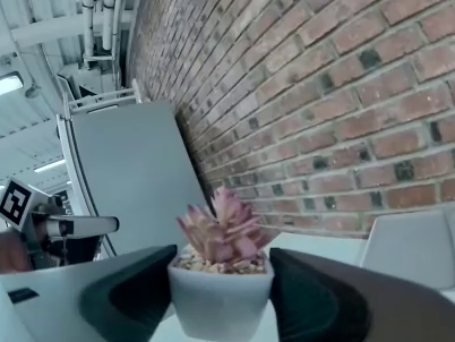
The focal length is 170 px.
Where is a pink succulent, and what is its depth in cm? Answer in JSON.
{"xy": [228, 234], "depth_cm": 8.1}
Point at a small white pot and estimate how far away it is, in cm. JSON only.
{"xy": [217, 307], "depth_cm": 7.0}
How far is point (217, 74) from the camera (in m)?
0.607
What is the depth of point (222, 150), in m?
0.738
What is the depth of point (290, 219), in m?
0.546
